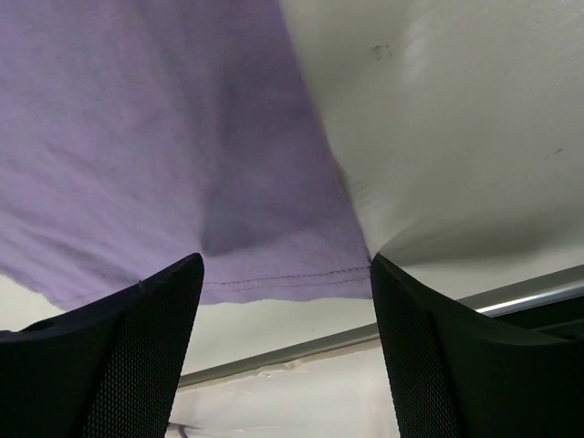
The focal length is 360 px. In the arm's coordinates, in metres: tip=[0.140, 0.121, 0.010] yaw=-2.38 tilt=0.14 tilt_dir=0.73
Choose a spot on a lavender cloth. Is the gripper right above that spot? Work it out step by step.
Lavender cloth: pixel (162, 140)
Spot straight below the gripper: (286, 258)
Gap right in the picture: about -0.037 m
Gap up in the picture: about 0.057 m
Picture right, in the arm's axes = (cos(yaw), sin(yaw)) = (cos(-2.38), sin(-2.38)) = (-0.724, -0.690)
Picture up, in the arm's axes = (-sin(yaw), cos(yaw)) = (0.690, -0.724)
Move = gap right * picture right + gap up * picture up = -0.037 * (-0.724, -0.690) + 0.057 * (0.690, -0.724) = (0.066, -0.016) m
Target = tip + move = (0.140, 0.121) + (0.066, -0.016) = (0.206, 0.105) m
Distance to move = sqrt(0.066^2 + (-0.016)^2) = 0.068 m
Lined up (within 0.02 m)? 0.068 >= 0.02, so no
